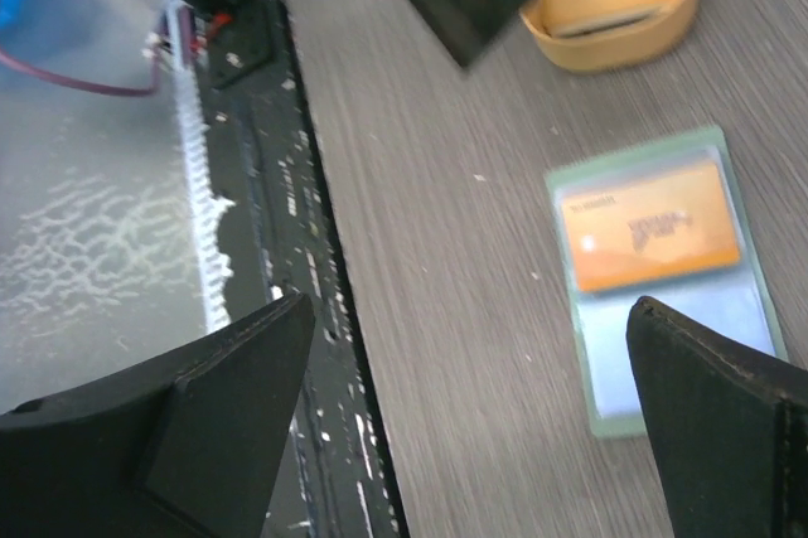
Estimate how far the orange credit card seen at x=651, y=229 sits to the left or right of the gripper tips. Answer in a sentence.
In the left-right direction, the orange credit card seen at x=651, y=229 is displaced from the claw by 0.098 metres to the right.

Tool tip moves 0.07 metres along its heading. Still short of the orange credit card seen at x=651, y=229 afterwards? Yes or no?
Yes

